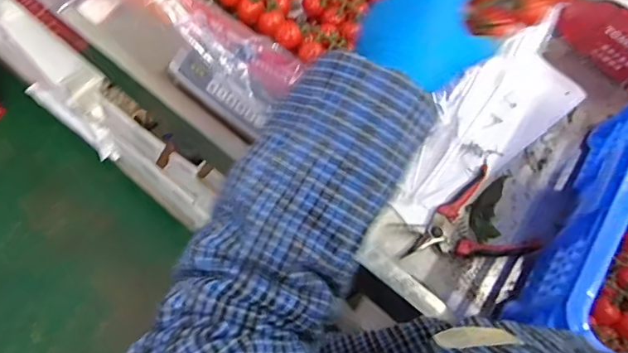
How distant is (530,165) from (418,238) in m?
0.211

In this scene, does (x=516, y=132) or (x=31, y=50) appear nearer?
(x=516, y=132)

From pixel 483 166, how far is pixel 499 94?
0.383 ft

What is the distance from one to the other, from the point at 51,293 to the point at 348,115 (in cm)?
129.7

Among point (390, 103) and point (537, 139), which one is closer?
point (390, 103)

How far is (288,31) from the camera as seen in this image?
483 millimetres

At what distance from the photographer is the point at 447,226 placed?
64.0 cm

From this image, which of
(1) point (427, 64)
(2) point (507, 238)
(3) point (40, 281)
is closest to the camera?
(1) point (427, 64)

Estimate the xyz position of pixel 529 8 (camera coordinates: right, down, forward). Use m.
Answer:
(0.157, -0.126, 0.366)

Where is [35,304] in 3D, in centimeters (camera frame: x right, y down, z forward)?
(-78.3, 35.9, 126.8)

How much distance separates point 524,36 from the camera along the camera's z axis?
764 millimetres

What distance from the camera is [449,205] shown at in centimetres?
64.4

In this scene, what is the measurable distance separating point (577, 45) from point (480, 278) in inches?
16.94

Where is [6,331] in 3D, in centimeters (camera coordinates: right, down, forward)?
(-84.5, 42.7, 123.5)

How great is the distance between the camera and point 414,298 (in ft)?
1.859

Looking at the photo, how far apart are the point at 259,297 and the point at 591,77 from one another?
2.280ft

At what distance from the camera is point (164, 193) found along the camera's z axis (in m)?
1.141

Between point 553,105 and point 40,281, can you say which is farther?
point 40,281

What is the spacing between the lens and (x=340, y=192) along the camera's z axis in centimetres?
28.7

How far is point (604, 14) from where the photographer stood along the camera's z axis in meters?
0.739

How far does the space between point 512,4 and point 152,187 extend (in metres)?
0.998

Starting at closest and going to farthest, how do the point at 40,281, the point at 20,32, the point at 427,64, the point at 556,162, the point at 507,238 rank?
the point at 427,64 < the point at 507,238 < the point at 556,162 < the point at 20,32 < the point at 40,281

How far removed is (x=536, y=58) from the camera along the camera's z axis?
773 millimetres
